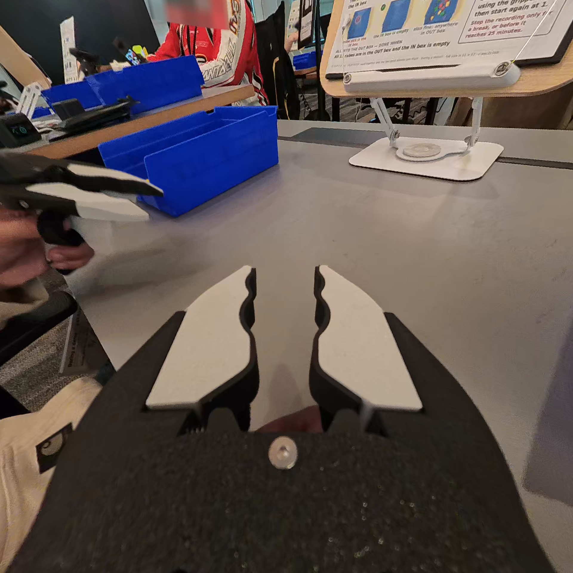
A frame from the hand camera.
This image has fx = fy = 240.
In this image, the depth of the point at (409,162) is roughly 43.2 centimetres.
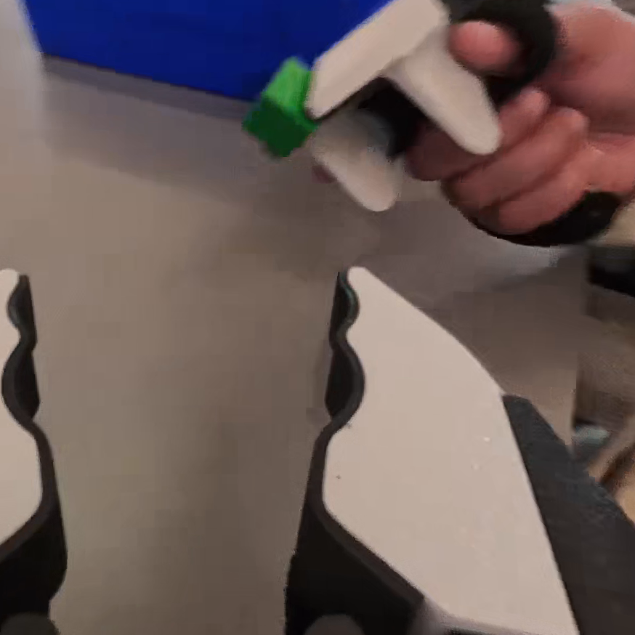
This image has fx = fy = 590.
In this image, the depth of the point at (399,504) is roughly 7.6 centimetres.
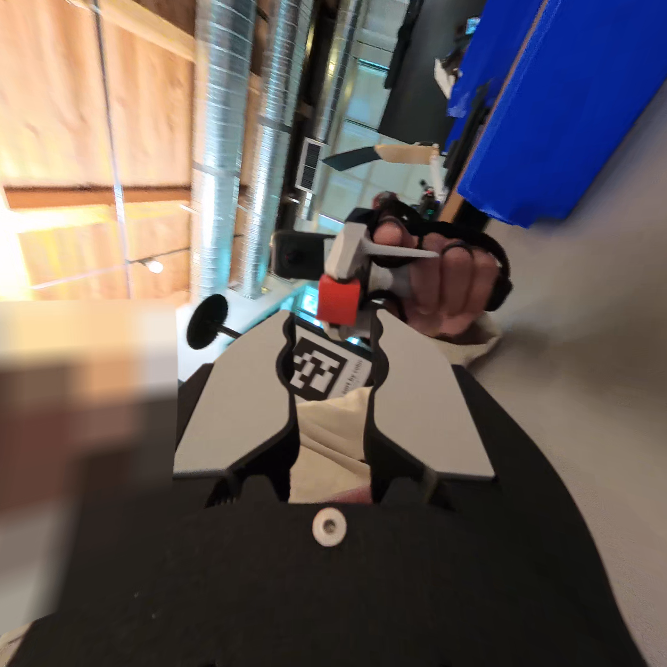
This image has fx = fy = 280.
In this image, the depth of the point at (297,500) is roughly 36.0 centimetres.
